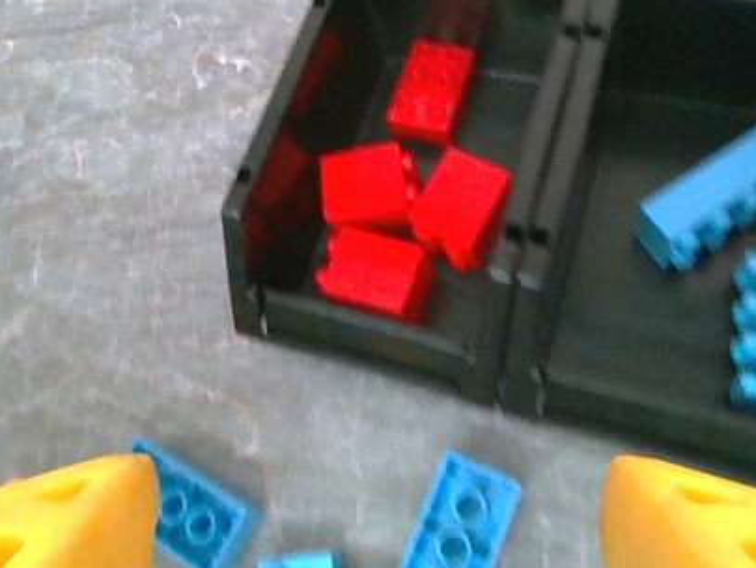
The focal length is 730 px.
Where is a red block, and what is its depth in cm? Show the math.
Position in the image: (456, 215)
Edges: (442, 250), (479, 160)
Apparent size = √((479 − 442)² + (250 − 160)²) = 97 px
Real size ≈ 4.3 cm
Distance from the camera = focal length × real size / apparent size = 730 × 4.3 / 97 = 32.4 cm
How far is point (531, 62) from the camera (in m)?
0.36
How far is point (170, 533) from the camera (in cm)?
30.9
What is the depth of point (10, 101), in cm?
45.9
